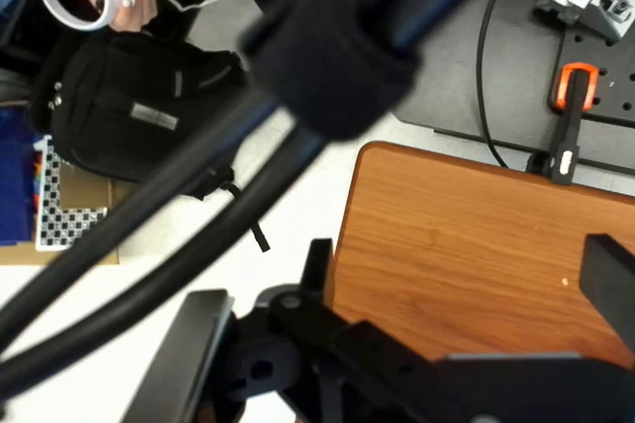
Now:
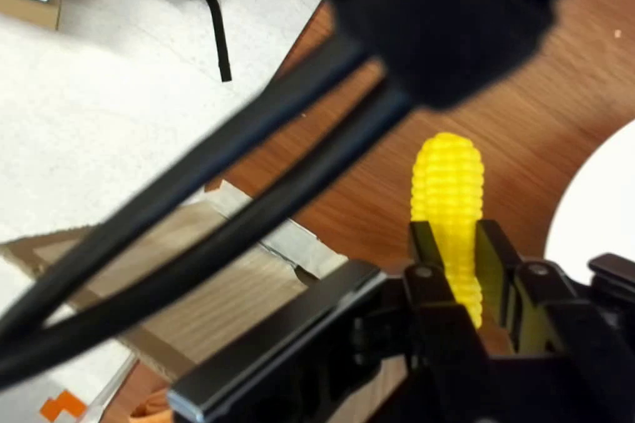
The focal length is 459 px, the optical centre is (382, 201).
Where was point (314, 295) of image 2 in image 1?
on the gripper
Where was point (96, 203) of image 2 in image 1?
hidden
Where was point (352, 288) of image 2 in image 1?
on the gripper
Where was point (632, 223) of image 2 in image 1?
out of view
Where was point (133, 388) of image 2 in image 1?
out of view
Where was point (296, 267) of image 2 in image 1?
out of view
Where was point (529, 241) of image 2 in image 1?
out of view
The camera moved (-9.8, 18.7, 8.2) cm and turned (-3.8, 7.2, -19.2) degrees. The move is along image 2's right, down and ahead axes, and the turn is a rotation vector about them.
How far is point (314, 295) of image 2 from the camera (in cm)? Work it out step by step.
Match in image 1: it moves with the camera, so can't triangulate
Depth by eye ≈ 11.7 cm
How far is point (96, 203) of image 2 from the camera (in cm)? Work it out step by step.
Match in image 1: hidden, so can't triangulate
Depth by eye ≈ 116.5 cm
